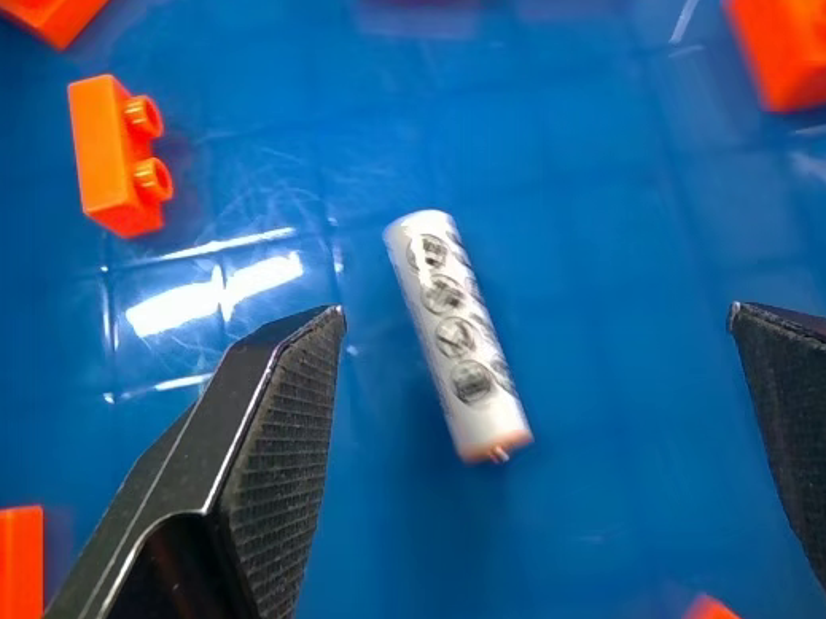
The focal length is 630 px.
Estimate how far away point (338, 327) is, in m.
0.100
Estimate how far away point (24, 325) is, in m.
0.138
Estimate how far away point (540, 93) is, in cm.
14.7
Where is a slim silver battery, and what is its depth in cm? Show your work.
Pixel: (459, 357)
Edge pixels: (415, 211), (500, 460)
Apparent span = sqrt((500 - 415)**2 + (460 - 211)**2) = 263 px
Physical span ~ 5.2 cm
Distance = focal length * physical span / apparent span = 630 * 5.2 / 263 = 12.5 cm
